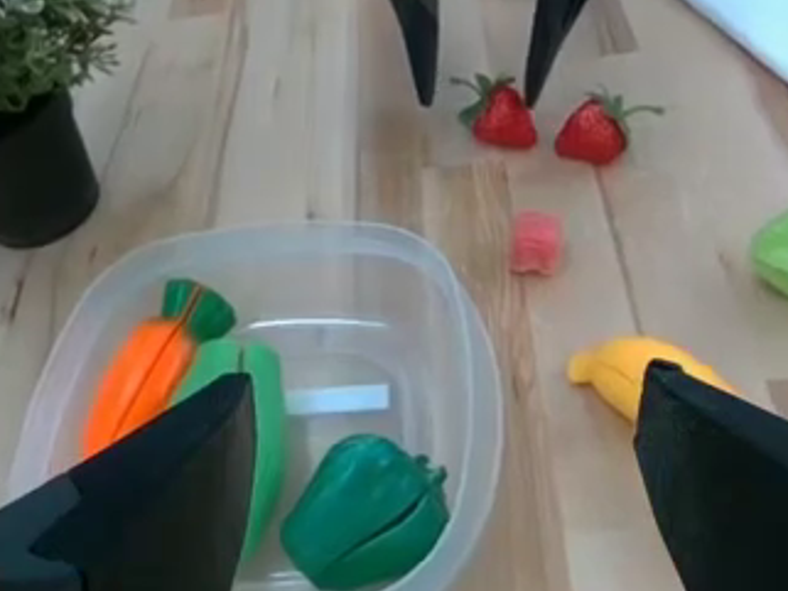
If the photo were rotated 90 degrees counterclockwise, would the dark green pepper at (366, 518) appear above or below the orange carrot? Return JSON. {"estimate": "above"}
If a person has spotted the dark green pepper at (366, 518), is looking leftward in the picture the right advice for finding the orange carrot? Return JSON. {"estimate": "yes"}
